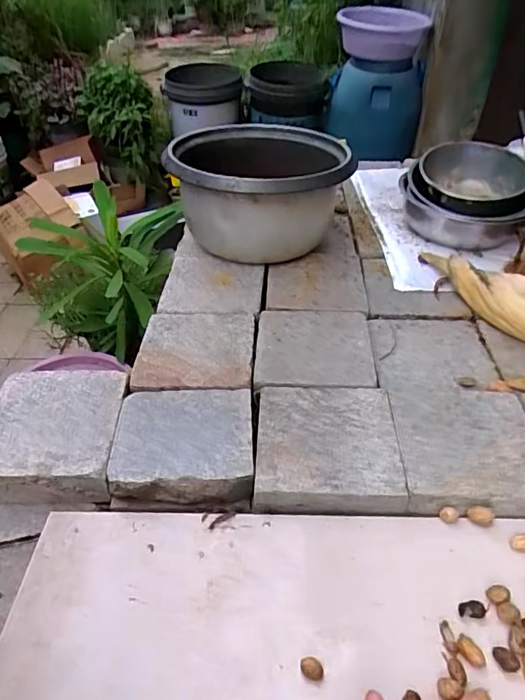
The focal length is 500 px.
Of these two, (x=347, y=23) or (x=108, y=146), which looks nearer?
(x=347, y=23)

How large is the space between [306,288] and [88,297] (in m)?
0.53

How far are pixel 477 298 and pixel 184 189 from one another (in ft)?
1.44

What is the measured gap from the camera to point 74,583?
1.448 feet

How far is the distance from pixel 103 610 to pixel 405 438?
33.1 cm

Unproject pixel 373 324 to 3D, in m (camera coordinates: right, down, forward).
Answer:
(0.154, -0.035, 0.699)

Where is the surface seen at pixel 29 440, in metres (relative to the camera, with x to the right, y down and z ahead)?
(-0.247, 0.096, 0.525)

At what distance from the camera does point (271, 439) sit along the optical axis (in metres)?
0.53

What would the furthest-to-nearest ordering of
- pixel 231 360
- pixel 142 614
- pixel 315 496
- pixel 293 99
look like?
pixel 293 99 > pixel 231 360 > pixel 315 496 > pixel 142 614

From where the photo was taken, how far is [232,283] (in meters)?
0.74

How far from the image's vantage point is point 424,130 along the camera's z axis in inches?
81.63

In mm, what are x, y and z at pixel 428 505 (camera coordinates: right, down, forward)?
(157, 148, 484)

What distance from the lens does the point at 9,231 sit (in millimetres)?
1703

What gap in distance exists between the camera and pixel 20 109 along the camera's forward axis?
197.3 cm

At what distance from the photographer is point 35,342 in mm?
1544

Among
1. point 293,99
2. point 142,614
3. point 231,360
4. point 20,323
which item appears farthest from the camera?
point 293,99

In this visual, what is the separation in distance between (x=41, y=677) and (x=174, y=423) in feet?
0.81

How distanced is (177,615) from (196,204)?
0.53 m

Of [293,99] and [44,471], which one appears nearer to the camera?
[44,471]

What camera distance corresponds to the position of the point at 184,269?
0.78 meters

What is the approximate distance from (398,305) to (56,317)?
761mm

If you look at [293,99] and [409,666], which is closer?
[409,666]

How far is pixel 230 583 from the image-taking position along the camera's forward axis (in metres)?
0.44
